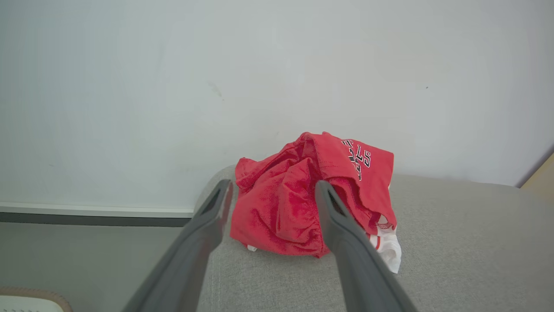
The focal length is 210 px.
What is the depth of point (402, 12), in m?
0.421
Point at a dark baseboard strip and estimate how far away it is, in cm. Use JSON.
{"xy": [162, 222], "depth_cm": 62.5}
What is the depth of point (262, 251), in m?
0.246
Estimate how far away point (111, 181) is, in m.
0.523
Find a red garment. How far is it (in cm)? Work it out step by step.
Pixel: (275, 226)
Edges: (311, 254), (321, 134)
Size in pixels = √((321 − 311)² + (254 − 134)²) = 120 px
Actual size ≈ 12.6 cm
Depth = focal length × actual size / size in pixels = 210 × 12.6 / 120 = 22.1 cm
